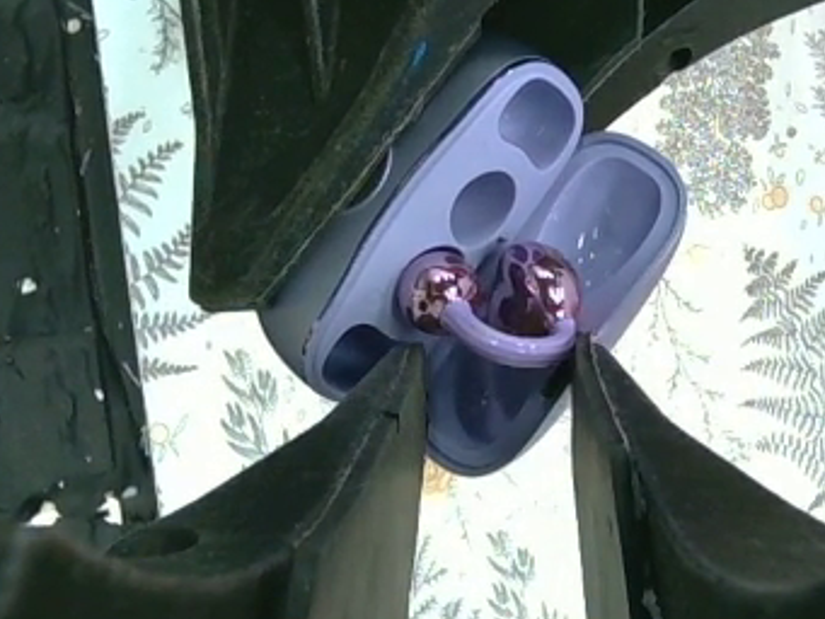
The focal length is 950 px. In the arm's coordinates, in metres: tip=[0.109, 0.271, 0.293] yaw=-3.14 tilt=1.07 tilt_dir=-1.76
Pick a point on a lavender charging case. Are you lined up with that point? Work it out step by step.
Lavender charging case: at (497, 168)
Going straight down, the gripper lands at: (497, 362)
Offset right in the image: about -0.002 m
Offset up in the image: about 0.029 m
Image right, in the arm's axes = (cos(yaw), sin(yaw)) = (cos(-3.14), sin(-3.14)) = (-1.000, -0.002)
Image up, in the arm's axes = (-sin(yaw), cos(yaw)) = (0.002, -1.000)
Move = offset right * image right + offset up * image up = -0.002 * (-1.000, -0.002) + 0.029 * (0.002, -1.000) = (0.002, -0.029) m
New position = tip + move = (0.109, 0.271) + (0.002, -0.029) = (0.111, 0.242) m
Length of the move = sqrt(0.002^2 + (-0.029)^2) = 0.029 m
Lined up (within 0.02 m)? 0.029 >= 0.02, so no
